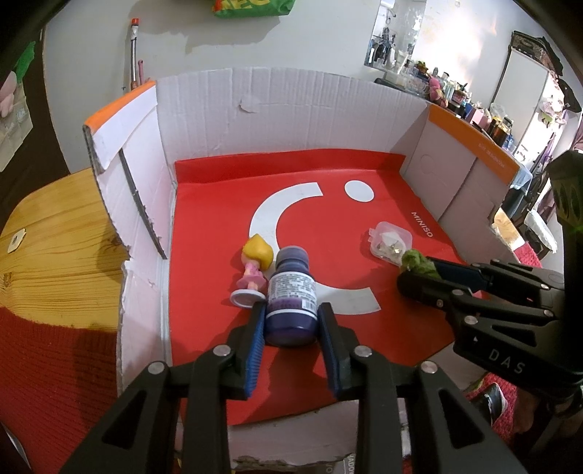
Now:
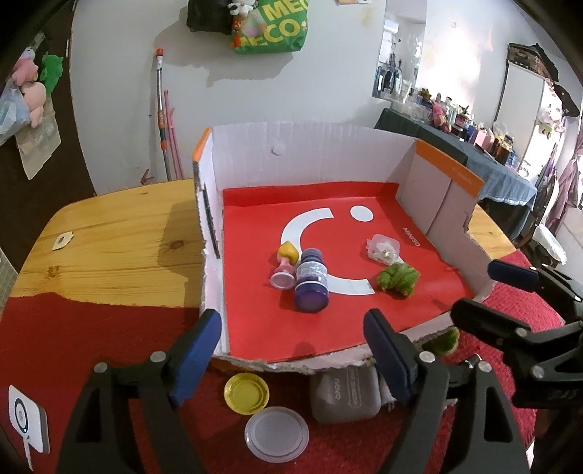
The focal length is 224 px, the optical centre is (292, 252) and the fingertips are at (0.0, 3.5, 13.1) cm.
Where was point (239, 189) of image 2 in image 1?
[197, 160]
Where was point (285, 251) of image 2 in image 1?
[253, 250]
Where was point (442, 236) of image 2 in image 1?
[459, 226]
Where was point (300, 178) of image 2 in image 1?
[280, 143]
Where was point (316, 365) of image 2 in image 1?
[297, 459]
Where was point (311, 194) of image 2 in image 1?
[294, 164]
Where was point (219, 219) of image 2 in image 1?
[171, 202]
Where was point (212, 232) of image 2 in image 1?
[149, 226]
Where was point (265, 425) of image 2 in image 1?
out of view
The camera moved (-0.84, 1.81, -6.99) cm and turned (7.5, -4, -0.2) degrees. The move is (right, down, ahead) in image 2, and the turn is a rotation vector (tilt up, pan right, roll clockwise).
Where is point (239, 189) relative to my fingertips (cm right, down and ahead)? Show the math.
Match in image 1: (197, 160)
Lens distortion: too large to triangulate
Depth by eye ≈ 26.2 cm
Right of the camera ≈ -6.5 cm
Down from the camera ≈ -7.7 cm
Offset = (right, down, depth) − fingertips = (-6.5, -7.7, 26.2) − (0.0, 3.5, 13.1) = (-6.5, -11.2, 13.1) cm
Between the fingers? no
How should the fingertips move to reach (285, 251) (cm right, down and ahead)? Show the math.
Match in image 1: (253, 250)
Lens distortion: small
Without the rotation = (253, 250) rotated by (-7.5, 4, 0.2) degrees = (269, 279)
Disparity in y = 279 − 251 = 28 px
Pixels from centre = 279 − 252 = 27 px
Depth = (focal length × move down − pixels from centre × move ahead) ÷ disparity = (224 × 1.81 − 27 × (-6.99)) ÷ 28 = (405.44 − (-188.73)) ÷ 28 = 594.17 ÷ 28 = 21.2 cm
Right of the camera = (x − centre x) × depth ÷ focal length = (285 − 292) × 21.2 ÷ 224 = -0.7 cm
Down from the camera = (y − centre y) × depth ÷ focal length = (251 − 252) × 21.2 ÷ 224 = -0.1 cm
Offset = (right, down, depth) − fingertips = (-0.7, -0.1, 21.2) − (0.0, 3.5, 13.1) = (-0.7, -3.6, 8.1) cm
Between the fingers? no
